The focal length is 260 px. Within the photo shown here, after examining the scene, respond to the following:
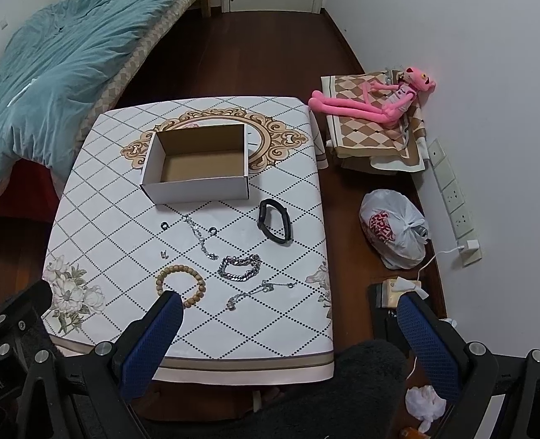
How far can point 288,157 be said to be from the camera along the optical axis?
50.0 centimetres

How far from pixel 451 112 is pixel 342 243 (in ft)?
1.997

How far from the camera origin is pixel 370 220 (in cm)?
79.5

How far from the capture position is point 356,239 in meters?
0.901

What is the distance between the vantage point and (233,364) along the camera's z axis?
0.340m

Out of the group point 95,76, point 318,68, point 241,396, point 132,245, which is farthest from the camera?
point 318,68

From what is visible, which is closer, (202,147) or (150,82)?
(202,147)

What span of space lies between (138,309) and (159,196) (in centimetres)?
19.7

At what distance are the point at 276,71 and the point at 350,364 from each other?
151.7cm

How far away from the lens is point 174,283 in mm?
388

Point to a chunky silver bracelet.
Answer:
(240, 267)

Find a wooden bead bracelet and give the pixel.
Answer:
[181, 285]

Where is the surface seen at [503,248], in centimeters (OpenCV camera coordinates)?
(61.1, 7.8, 46.3)

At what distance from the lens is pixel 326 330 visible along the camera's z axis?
36.3 cm

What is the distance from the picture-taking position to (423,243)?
0.750m

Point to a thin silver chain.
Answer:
[200, 237]

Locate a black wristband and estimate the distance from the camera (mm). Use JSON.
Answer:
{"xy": [274, 221], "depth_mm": 439}

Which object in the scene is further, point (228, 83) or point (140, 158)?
point (228, 83)

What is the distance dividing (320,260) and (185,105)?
48.3 centimetres

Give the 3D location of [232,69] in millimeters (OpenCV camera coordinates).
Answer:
(-244, -911, 1369)

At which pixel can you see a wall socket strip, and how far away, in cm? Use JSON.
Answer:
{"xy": [454, 195], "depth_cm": 67.4}

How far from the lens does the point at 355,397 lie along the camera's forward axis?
12.23 inches

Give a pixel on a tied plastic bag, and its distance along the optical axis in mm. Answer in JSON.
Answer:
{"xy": [396, 235], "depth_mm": 723}
